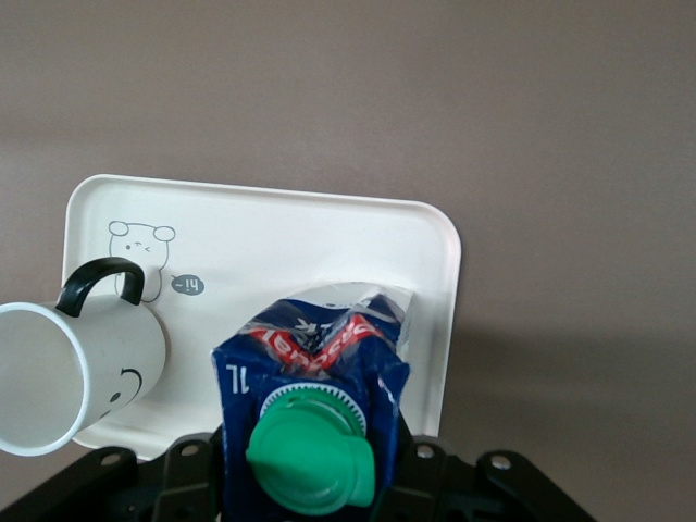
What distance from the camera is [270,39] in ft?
1.025

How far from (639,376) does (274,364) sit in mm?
274

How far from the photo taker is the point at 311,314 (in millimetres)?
134

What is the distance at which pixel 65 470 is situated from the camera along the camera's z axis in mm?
107

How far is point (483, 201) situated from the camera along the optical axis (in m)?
0.290

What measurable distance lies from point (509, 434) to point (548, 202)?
0.162 m

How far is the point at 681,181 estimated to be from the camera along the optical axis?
26.8 centimetres

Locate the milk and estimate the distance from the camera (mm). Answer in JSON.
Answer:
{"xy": [311, 382], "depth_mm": 106}

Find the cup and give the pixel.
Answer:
(76,370)

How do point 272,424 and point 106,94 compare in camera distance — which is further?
point 106,94

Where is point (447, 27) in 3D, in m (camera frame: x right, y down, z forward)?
(0.067, -0.163, 0.290)

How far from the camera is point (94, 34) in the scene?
339 millimetres

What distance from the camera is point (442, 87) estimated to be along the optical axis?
29.2 cm

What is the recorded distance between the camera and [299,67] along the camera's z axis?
0.309 metres

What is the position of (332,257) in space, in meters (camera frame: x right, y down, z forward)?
(-0.013, -0.004, 0.308)

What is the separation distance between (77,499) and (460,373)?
0.246 metres

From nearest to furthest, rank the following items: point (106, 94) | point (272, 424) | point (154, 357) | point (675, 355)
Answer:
point (272, 424)
point (675, 355)
point (154, 357)
point (106, 94)

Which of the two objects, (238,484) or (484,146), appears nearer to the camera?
(238,484)

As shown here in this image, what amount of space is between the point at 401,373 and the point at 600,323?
0.228 meters
